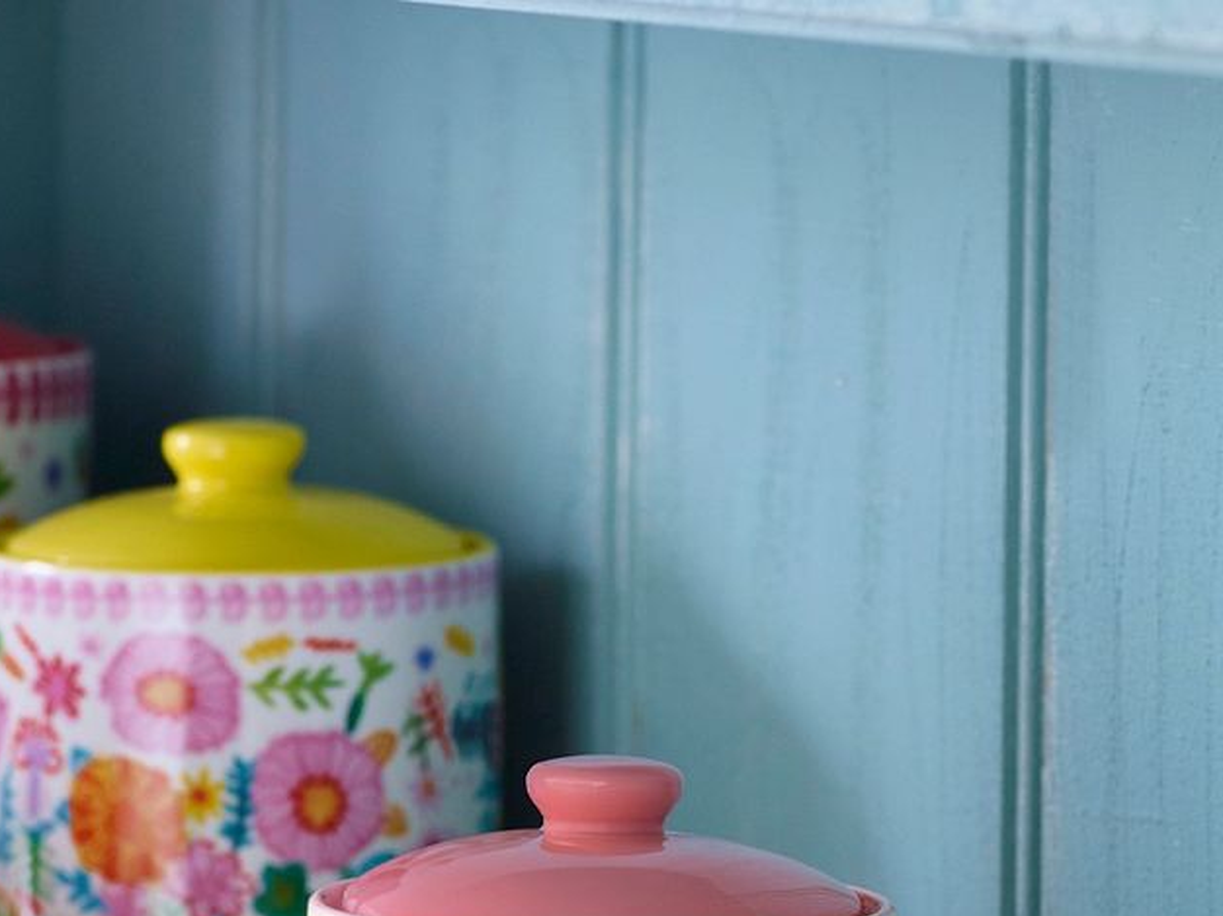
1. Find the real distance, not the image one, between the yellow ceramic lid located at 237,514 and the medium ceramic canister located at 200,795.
about 6.3 cm
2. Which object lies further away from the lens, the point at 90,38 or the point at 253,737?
the point at 90,38
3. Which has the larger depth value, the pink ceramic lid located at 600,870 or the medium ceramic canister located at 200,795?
the medium ceramic canister
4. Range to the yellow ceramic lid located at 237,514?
about 94.1 cm
